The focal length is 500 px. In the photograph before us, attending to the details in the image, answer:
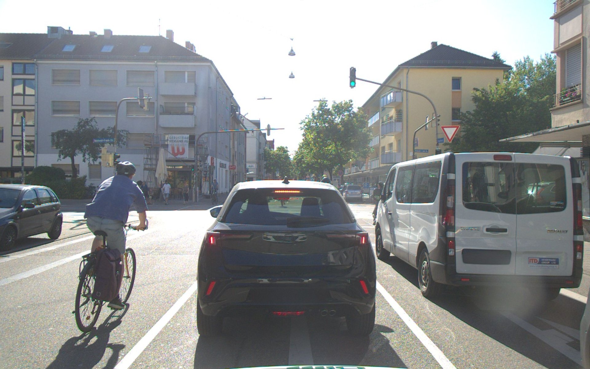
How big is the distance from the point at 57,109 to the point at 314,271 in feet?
159

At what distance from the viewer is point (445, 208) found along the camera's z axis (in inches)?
250

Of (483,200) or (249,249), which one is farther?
(483,200)

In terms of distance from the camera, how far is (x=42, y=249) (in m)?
11.8

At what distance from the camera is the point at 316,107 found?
57.9 m

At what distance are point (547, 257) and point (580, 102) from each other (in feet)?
32.5

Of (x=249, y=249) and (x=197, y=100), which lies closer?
(x=249, y=249)

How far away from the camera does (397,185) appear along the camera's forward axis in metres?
9.02

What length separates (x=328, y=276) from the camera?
4.55m

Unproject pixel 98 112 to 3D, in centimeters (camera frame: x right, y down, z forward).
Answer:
(-1901, -621, 4682)

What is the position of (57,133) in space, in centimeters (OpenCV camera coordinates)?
(-1844, -350, 3779)

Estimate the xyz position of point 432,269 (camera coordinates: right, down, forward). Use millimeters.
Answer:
(1840, 1156, 6859)

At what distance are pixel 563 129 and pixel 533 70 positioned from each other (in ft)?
132

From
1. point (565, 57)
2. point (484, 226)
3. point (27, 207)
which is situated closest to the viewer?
point (484, 226)

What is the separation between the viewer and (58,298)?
665cm

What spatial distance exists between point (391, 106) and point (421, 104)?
13.3 ft

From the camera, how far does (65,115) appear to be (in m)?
46.7

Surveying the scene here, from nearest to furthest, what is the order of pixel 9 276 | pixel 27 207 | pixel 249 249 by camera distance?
pixel 249 249 < pixel 9 276 < pixel 27 207

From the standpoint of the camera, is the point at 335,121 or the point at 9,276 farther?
the point at 335,121

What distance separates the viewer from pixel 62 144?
3772 centimetres

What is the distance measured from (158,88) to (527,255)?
44495 mm

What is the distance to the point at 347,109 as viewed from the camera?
5716 centimetres

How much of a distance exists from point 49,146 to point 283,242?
48.1m
